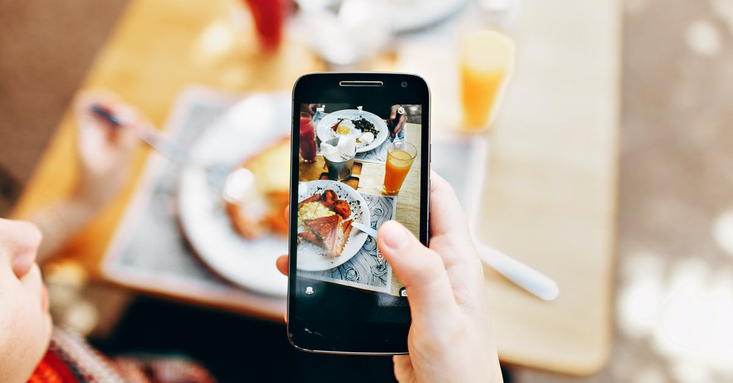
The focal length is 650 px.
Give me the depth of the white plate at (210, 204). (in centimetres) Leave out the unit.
80.2

